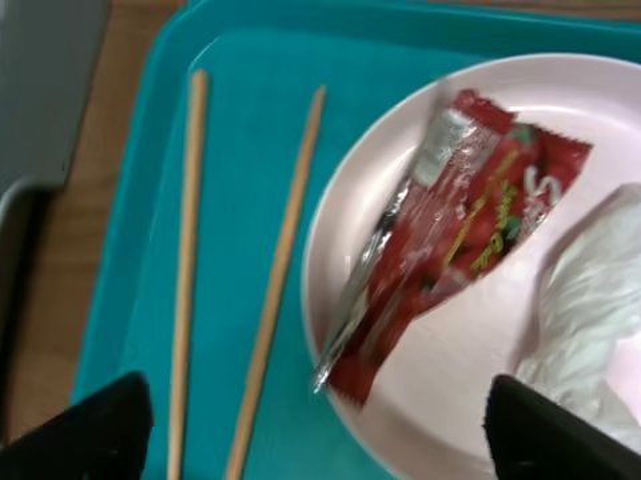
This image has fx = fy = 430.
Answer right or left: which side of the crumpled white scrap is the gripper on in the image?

left

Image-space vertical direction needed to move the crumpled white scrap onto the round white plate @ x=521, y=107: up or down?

up

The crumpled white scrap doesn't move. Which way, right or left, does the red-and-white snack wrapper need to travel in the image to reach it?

right

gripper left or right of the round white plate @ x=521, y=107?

left

